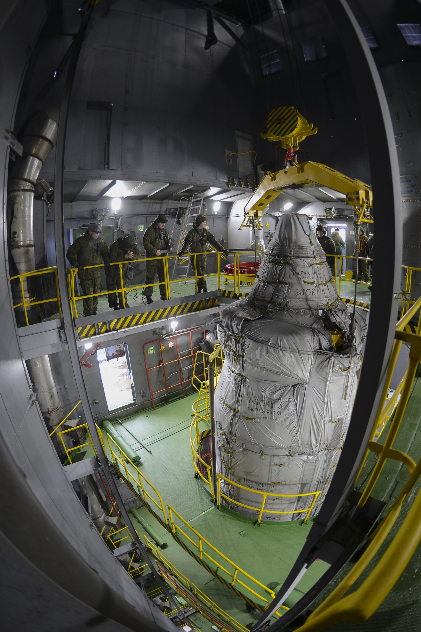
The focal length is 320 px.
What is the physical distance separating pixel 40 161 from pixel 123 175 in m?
7.05

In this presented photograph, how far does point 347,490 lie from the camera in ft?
5.22

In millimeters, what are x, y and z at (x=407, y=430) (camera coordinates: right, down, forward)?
(1532, 891, 2484)

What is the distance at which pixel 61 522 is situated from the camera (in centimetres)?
137

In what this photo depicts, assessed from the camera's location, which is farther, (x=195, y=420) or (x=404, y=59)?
(x=195, y=420)

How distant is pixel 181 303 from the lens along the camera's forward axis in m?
9.53

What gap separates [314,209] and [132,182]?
794 cm

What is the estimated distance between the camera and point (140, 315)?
28.6 feet

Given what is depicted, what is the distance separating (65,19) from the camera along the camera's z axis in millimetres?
2514

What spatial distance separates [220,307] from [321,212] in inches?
258

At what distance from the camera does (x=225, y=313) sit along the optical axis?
19.7ft

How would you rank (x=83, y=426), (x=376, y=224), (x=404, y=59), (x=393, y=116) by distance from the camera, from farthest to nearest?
(x=83, y=426) → (x=393, y=116) → (x=404, y=59) → (x=376, y=224)

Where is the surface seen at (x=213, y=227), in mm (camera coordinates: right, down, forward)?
(117, -3710, 13483)

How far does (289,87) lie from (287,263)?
7.65 m

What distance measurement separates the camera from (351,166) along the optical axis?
1062cm

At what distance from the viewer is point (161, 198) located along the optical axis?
10993 mm

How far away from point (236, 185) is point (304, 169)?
5305mm

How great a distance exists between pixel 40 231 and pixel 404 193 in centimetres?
614

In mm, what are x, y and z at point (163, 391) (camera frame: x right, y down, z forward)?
(-1751, 2781, 11848)

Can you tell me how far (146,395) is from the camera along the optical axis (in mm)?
11468

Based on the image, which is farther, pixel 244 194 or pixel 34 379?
pixel 244 194

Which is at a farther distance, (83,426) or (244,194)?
(244,194)

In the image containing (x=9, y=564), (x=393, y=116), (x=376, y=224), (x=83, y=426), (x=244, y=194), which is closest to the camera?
(x=9, y=564)
